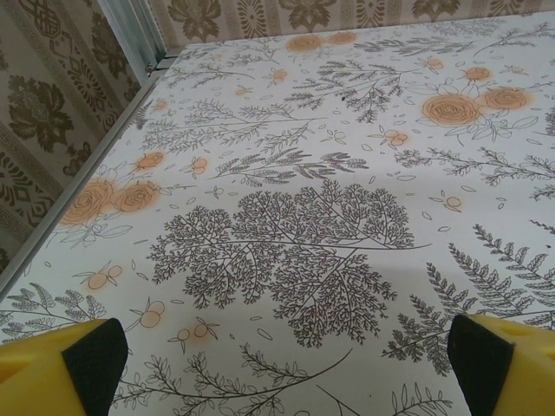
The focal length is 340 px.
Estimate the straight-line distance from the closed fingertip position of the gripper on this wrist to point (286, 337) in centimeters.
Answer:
7.5

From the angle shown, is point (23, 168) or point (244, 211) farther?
point (23, 168)

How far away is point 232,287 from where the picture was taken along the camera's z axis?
185 mm

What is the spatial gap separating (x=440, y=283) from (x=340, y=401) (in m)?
0.075

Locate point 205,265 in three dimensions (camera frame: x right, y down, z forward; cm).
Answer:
(-4.4, 3.3, 19.7)

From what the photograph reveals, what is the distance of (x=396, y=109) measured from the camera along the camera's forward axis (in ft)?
0.865

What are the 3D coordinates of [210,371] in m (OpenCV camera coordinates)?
(-0.033, 0.077, 0.158)

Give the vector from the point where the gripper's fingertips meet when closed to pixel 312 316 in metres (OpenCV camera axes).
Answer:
(0.014, 0.019, 0.074)

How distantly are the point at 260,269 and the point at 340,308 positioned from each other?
49 millimetres

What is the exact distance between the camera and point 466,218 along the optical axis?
0.620 ft

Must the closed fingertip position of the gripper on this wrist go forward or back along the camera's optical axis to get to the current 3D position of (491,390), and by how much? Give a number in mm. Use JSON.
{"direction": "back", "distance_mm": 18}

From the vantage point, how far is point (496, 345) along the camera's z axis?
0.241ft

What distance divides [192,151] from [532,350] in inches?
9.77

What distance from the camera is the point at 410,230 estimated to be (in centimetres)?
19.0

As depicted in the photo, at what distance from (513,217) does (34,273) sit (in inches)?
11.46

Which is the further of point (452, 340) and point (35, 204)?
point (35, 204)

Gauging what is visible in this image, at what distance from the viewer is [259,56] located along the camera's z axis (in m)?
0.359

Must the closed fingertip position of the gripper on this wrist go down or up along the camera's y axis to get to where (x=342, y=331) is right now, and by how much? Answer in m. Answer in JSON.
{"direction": "down", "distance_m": 0.024}

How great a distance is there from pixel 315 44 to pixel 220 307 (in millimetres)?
296

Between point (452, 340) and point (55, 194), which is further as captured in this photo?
point (55, 194)

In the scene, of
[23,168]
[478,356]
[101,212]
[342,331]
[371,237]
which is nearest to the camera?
[478,356]

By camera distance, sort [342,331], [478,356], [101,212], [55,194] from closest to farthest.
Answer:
[478,356], [342,331], [101,212], [55,194]

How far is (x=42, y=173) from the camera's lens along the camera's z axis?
320 mm

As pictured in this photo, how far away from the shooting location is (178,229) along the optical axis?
21.9 centimetres

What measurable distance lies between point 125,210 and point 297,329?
0.498ft

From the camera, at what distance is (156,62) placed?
1.442 ft

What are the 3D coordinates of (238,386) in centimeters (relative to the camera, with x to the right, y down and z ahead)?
(-1.9, 8.0, 15.2)
